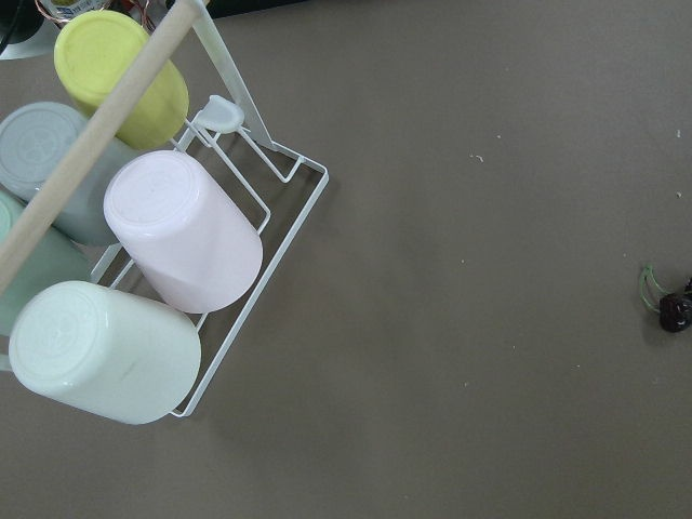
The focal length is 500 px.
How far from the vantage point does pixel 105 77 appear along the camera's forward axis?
0.944ft

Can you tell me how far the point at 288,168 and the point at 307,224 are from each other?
55mm

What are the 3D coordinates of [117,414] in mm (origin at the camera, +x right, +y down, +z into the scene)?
(-127, 84, 278)

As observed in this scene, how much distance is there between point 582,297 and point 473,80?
209mm

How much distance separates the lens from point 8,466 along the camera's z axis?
0.388 meters

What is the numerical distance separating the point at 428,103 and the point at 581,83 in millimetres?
133

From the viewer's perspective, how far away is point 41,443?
390 mm

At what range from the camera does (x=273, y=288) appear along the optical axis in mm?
410

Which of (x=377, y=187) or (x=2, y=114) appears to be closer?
(x=377, y=187)

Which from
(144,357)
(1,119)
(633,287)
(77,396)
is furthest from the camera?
(1,119)

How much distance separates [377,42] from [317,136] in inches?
4.28

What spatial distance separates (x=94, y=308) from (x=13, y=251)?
0.048 m

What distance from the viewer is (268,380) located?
0.391m

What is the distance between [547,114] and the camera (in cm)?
43.1

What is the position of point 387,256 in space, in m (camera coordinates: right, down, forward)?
(0.033, -0.005, 0.409)

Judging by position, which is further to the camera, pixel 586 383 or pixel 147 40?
pixel 586 383

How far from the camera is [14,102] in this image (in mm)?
476

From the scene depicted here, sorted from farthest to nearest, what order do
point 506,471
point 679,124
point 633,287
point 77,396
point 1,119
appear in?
point 1,119
point 679,124
point 633,287
point 506,471
point 77,396

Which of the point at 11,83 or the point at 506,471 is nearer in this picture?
the point at 506,471

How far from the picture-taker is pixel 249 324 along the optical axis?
0.403 metres

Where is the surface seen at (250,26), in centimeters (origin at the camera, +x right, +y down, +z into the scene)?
(-9.2, -22.5, 48.0)

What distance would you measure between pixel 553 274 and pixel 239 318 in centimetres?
24.8

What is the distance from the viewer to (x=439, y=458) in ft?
1.200
